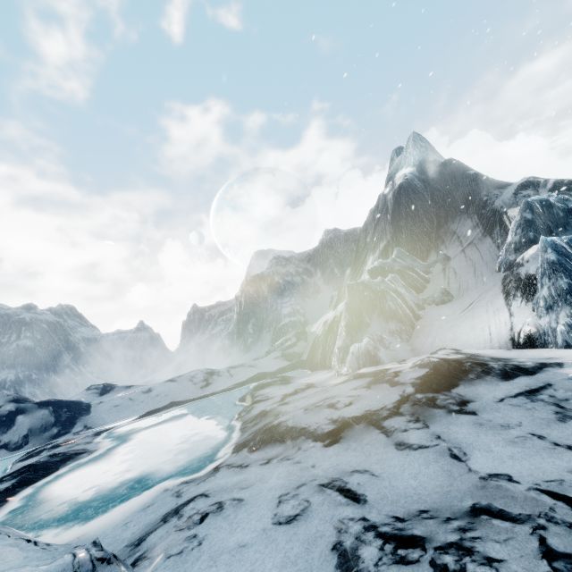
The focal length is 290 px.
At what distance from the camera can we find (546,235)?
22.5m

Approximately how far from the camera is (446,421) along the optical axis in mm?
8344

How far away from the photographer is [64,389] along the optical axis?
6394 cm

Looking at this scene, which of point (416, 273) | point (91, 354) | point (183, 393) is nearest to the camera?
point (416, 273)

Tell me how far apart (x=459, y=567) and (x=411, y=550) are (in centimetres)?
69

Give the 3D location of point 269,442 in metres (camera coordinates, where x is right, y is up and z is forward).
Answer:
(-0.61, -5.79, 10.56)

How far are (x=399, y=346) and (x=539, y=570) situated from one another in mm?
19097

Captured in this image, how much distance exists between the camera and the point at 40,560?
5.64 meters

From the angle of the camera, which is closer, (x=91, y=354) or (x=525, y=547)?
(x=525, y=547)

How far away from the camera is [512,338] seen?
16188 millimetres

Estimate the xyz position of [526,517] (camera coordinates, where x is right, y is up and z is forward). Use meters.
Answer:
(3.44, -3.32, 4.09)

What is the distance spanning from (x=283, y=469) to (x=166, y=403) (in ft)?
97.8

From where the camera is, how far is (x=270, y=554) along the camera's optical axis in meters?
4.89

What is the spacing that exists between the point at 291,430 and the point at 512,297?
17.7 m

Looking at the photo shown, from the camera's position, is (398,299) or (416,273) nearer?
(398,299)

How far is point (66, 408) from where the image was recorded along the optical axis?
3059 cm

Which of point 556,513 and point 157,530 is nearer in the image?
point 556,513

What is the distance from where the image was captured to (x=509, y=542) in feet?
12.0

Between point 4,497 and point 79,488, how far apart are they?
348cm

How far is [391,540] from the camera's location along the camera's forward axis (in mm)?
4266

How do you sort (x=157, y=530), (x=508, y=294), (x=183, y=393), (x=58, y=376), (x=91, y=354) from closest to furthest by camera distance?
(x=157, y=530) < (x=508, y=294) < (x=183, y=393) < (x=58, y=376) < (x=91, y=354)

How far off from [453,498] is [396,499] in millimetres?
1007

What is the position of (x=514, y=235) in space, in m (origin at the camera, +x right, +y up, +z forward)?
(19.09, 4.22, 23.91)
